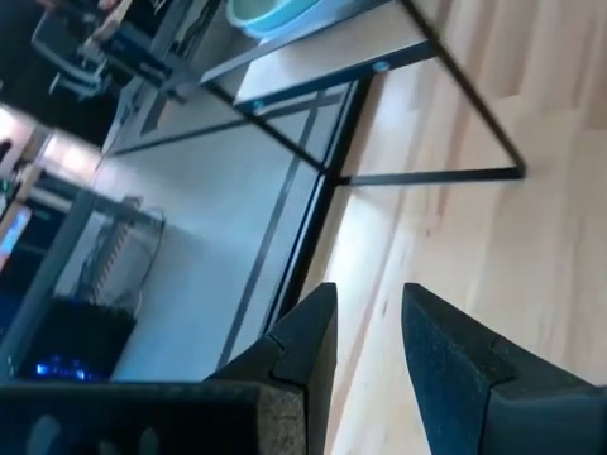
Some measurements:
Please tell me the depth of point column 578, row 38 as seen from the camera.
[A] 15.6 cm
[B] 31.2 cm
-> [B]
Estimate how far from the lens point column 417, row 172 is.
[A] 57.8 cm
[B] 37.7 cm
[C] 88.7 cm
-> [B]
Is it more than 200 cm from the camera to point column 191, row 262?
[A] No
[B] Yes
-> [B]
